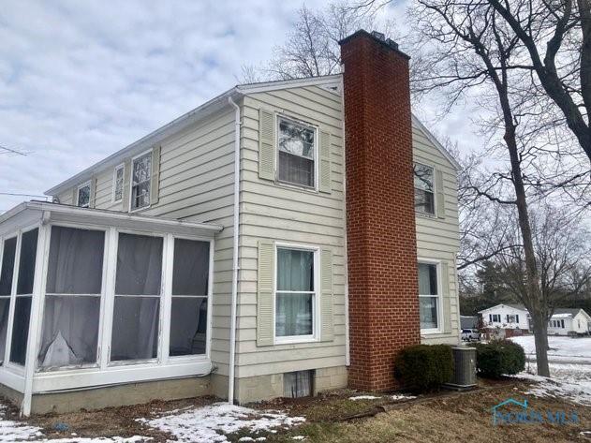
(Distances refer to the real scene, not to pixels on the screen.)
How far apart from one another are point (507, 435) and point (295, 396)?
133 inches

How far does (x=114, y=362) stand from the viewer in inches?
290

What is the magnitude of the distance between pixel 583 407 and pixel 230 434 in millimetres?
6824

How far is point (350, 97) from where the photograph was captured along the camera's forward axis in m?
10.0

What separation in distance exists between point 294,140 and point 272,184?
3.75 ft

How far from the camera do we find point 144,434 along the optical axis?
5.87 meters

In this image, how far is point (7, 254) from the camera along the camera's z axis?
8.42 m

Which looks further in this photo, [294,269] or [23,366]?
[294,269]

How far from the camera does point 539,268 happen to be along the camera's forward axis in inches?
742

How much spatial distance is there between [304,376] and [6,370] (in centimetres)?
473

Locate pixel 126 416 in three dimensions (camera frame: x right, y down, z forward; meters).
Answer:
(-2.29, 2.65, 6.73)

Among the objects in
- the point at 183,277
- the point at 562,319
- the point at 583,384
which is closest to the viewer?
the point at 183,277

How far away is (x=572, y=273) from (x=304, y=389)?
26.9 m

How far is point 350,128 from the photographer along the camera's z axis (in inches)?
391

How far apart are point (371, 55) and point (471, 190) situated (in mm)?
13624

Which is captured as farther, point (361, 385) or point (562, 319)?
point (562, 319)

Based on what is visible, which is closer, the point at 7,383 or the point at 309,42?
the point at 7,383

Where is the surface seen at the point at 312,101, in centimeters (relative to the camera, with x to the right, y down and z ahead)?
(33, -233, 962)

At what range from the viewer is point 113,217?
24.7ft

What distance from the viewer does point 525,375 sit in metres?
12.1

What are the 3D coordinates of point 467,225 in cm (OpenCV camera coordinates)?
(924, 20, 2653)

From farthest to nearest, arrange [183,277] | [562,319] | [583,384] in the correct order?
[562,319]
[583,384]
[183,277]

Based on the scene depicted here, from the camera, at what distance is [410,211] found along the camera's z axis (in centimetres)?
1033
